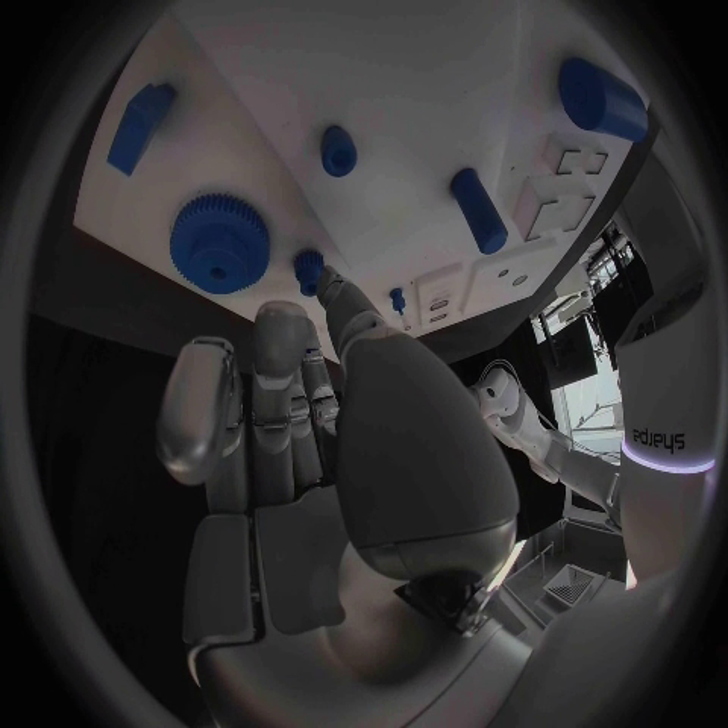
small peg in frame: yes
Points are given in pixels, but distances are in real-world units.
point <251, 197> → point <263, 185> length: 1 centimeter
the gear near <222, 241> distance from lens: 8 centimeters
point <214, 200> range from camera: 8 centimeters
